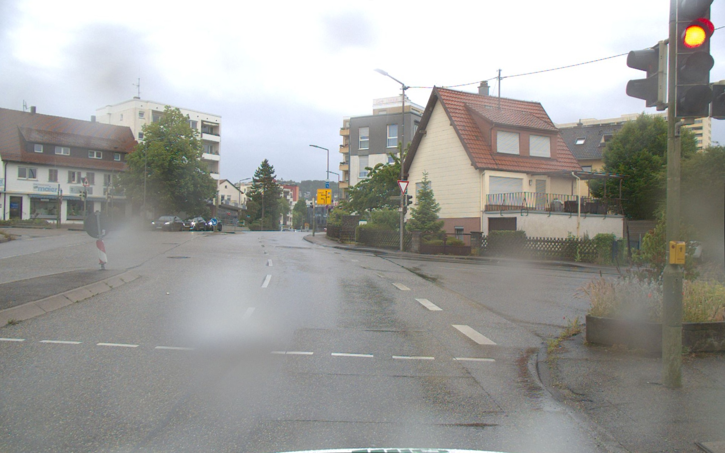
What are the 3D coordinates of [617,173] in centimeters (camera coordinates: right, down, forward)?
(1636, -306, 4004)

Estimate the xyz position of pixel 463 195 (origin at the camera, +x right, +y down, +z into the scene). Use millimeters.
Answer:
(5316, -1449, 34053)

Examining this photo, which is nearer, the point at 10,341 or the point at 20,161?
the point at 10,341

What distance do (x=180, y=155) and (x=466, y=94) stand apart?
145ft

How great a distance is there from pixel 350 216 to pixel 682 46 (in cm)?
4767

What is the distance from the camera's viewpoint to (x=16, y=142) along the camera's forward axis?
69644mm

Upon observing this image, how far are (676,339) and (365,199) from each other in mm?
35516

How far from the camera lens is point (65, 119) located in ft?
252

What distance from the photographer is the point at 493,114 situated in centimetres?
3558

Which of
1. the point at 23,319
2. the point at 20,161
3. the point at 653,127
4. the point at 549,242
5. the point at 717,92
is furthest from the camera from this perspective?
the point at 20,161

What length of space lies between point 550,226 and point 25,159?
61.5m

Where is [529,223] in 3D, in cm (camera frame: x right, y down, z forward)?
(794, 5, 3011)

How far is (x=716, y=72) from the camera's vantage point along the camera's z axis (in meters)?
5.26

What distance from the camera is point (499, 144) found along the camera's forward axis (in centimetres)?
3406

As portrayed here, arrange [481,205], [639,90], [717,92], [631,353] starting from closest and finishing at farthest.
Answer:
[717,92] < [639,90] < [631,353] < [481,205]

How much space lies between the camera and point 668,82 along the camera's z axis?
5.68m

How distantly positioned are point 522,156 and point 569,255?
1021cm

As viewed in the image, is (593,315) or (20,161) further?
(20,161)

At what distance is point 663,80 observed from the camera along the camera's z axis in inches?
222

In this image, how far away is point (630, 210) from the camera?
4113cm

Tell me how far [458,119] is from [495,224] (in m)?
6.34

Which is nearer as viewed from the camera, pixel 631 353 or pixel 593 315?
pixel 631 353

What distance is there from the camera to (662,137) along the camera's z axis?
129 feet
